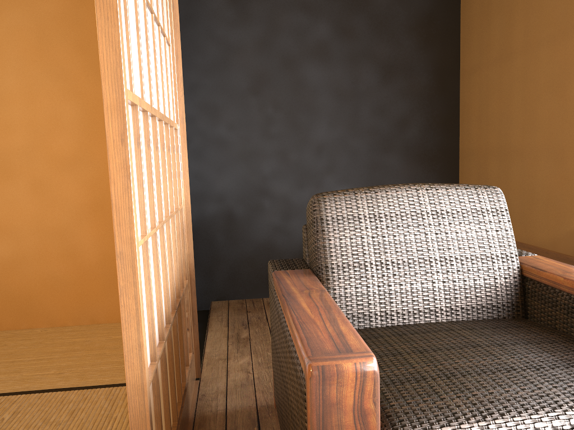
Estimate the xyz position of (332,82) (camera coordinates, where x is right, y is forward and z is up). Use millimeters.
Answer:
(278, 3027, 871)

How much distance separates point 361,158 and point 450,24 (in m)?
0.99

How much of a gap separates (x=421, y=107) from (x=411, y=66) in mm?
257

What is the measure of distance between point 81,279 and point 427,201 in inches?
78.4

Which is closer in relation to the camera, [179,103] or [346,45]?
[179,103]

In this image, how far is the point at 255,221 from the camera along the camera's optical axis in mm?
3080

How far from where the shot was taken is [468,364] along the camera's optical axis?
3.50 ft

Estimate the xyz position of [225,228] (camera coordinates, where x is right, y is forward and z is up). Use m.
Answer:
(-0.38, 3.06, -0.02)

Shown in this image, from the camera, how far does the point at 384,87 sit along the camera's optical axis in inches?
121

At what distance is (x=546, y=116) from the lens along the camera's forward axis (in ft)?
7.49

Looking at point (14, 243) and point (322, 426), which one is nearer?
point (322, 426)

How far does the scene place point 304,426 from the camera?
2.94ft

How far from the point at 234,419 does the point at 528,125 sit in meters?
1.92

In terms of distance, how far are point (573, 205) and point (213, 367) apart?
5.54 ft

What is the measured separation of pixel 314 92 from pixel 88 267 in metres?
1.66

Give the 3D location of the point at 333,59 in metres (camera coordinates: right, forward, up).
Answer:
(0.28, 3.01, 1.00)

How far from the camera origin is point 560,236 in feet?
7.31

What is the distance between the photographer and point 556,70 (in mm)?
2198

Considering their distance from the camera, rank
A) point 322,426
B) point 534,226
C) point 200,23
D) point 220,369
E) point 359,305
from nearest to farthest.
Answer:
point 322,426
point 359,305
point 220,369
point 534,226
point 200,23

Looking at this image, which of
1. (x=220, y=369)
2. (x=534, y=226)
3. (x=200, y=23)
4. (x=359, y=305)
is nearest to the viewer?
(x=359, y=305)

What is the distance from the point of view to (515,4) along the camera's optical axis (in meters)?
2.48

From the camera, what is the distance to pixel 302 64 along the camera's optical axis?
2993 millimetres

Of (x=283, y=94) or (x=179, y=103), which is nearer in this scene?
(x=179, y=103)
